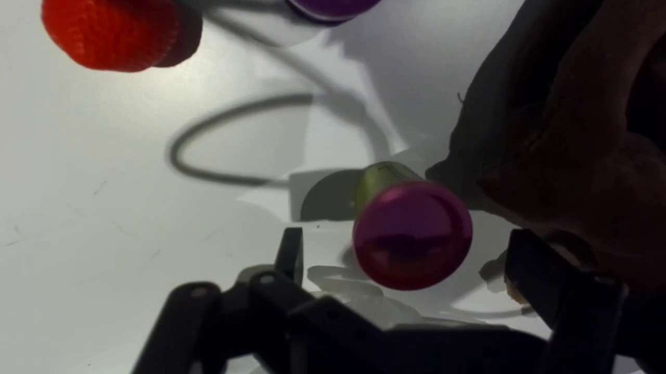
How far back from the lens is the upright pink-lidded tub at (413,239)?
about 16.5 centimeters
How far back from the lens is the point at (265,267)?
about 22.4 centimeters
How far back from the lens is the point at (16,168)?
about 19.2 centimeters
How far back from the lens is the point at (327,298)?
about 9.8 centimeters
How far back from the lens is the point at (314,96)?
about 19.1 centimeters
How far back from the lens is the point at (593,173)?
about 15.8 centimeters
